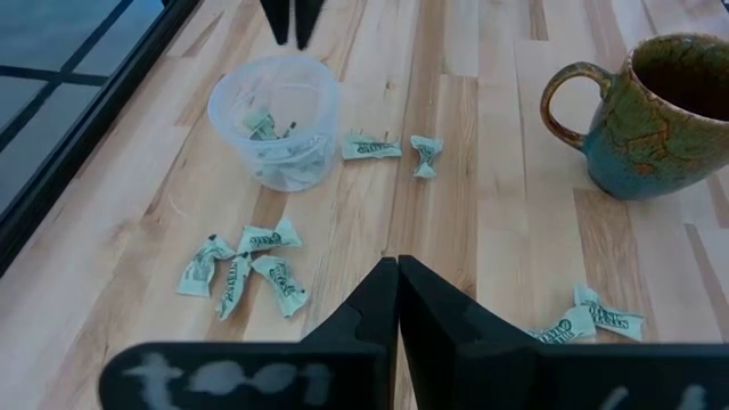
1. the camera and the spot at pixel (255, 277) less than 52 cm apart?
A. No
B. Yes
B
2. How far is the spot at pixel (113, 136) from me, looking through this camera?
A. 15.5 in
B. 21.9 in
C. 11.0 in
A
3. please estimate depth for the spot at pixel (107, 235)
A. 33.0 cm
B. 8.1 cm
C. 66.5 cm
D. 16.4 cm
A
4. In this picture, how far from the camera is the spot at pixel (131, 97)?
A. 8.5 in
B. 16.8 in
B
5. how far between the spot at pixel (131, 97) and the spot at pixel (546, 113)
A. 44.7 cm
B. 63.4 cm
A
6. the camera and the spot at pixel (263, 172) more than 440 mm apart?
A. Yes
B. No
B
